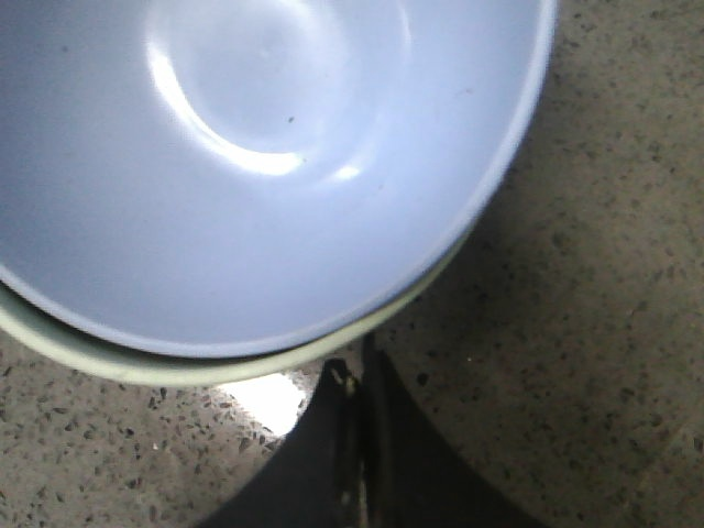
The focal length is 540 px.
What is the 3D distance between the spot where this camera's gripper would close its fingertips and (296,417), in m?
0.04

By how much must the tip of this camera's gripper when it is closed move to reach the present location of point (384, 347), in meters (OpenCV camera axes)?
(0.007, -0.004, 0.040)

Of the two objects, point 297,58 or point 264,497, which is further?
point 297,58

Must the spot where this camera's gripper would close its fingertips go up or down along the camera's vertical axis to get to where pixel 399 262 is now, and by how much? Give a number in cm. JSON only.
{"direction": "up", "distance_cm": 3.0}

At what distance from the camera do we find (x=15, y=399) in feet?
0.53

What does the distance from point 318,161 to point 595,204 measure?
83 millimetres

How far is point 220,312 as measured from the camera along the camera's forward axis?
0.12 metres

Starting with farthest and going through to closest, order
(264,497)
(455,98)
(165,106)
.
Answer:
(165,106)
(455,98)
(264,497)

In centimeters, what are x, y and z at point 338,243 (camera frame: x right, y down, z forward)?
(-0.2, -0.2, 12.3)

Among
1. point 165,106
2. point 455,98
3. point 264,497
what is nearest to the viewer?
point 264,497

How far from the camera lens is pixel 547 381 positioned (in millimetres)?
152

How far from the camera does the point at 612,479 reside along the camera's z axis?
147 mm

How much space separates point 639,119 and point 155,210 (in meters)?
0.14

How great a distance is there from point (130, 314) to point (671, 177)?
0.502 ft

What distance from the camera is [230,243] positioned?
0.442ft

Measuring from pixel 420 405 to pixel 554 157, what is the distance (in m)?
0.08

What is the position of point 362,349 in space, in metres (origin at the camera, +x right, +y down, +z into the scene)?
(0.004, 0.028, 0.155)

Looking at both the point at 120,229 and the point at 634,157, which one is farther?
the point at 634,157

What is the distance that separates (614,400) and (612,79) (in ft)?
0.32

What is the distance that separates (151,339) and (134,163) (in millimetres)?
54

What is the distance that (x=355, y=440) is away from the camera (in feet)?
0.29

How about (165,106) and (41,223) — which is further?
(165,106)

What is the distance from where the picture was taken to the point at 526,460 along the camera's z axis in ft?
0.49

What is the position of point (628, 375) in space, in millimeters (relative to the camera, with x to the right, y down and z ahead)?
(78, 34, 151)

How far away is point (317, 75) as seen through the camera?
15.2cm

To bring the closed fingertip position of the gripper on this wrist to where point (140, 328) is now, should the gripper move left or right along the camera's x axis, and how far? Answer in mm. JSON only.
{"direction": "left", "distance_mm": 46}

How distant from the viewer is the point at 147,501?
153mm
